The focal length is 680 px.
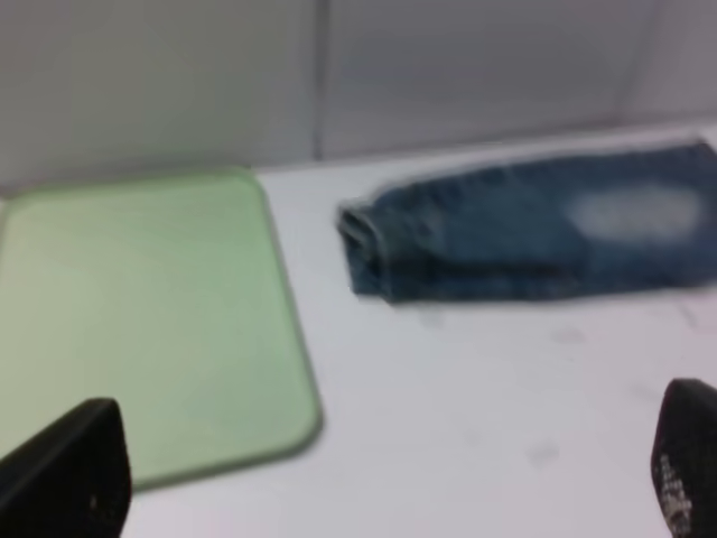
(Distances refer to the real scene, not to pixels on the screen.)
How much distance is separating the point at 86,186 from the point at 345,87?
27.6 centimetres

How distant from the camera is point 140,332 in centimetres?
56.8

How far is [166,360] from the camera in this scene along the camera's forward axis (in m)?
0.549

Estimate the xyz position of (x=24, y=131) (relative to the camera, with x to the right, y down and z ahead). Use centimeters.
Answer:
(-30.3, -12.3, 62.6)

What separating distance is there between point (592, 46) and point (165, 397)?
0.517 meters

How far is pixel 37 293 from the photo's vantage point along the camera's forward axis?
59.5 cm

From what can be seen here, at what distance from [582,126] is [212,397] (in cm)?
49.2

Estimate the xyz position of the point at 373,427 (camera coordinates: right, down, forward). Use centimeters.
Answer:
(1.2, 12.2, 51.8)

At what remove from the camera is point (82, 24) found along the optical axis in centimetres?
56.6

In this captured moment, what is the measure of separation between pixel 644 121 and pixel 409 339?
1.300ft

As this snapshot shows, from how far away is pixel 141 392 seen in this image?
0.526 metres

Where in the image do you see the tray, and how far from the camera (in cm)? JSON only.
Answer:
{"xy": [147, 315], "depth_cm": 58.1}

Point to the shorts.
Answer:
[539, 229]

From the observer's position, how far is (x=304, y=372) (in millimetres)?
543

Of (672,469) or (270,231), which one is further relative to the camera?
(270,231)

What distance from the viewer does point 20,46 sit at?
57.0 cm

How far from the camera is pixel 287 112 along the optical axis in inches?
26.16

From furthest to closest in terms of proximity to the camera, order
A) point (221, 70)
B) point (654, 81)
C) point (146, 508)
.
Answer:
point (654, 81), point (221, 70), point (146, 508)

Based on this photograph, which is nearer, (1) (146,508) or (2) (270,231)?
(1) (146,508)
